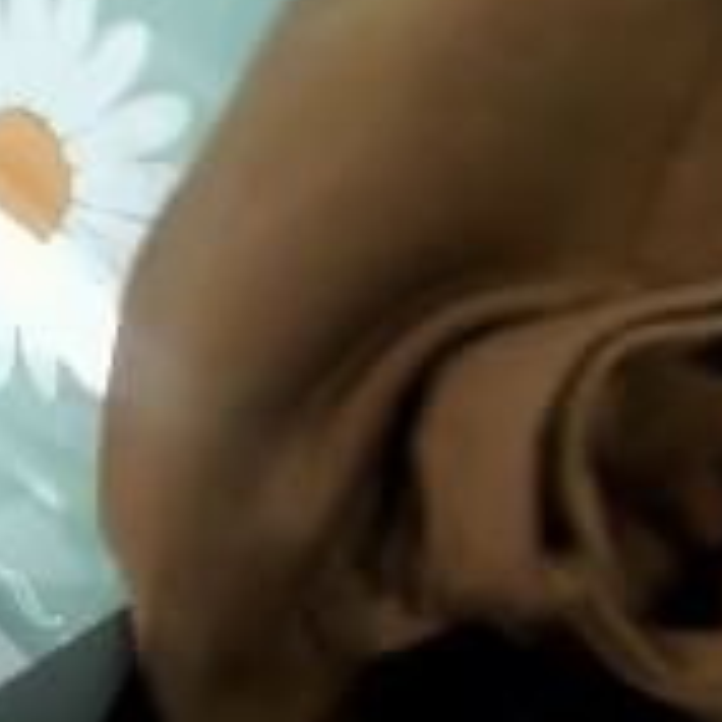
[request] please estimate depth for the point at (109, 12)
A rough figure will do.
[reply] 0.31 m
[request] I want to know how far the point at (94, 144) is from the camera. A rough figure will do.
[reply] 0.32 m
[request] How distant is the point at (109, 12) from the point at (83, 282)? A rough figure will do.
[reply] 0.07 m
